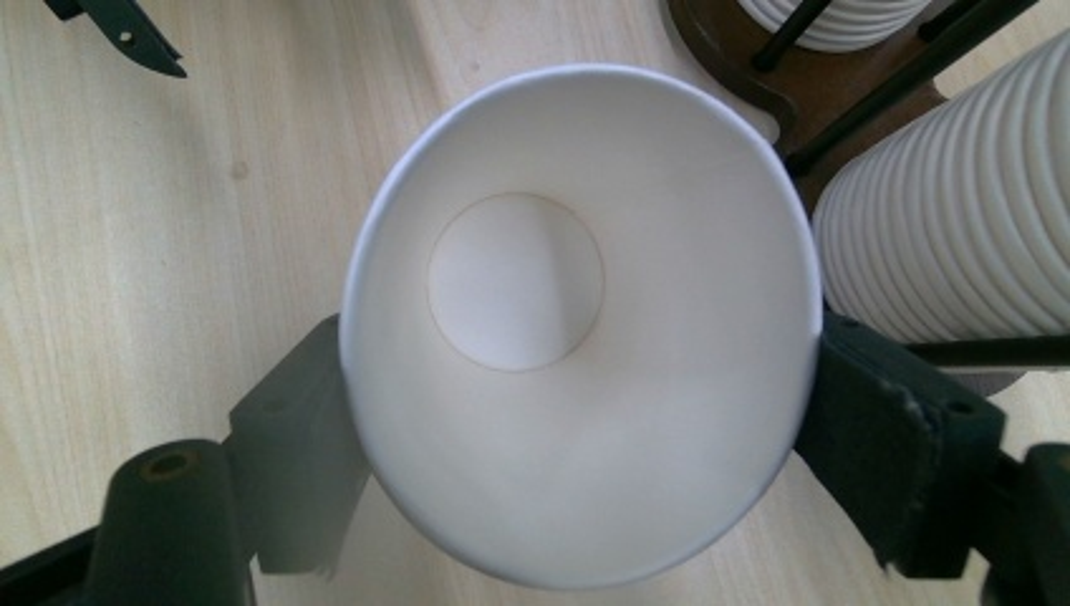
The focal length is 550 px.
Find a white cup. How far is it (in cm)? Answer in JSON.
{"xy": [581, 309], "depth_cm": 15.5}
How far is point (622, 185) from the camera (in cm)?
11.2
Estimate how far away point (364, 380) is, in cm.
7.4
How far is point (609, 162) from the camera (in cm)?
10.3
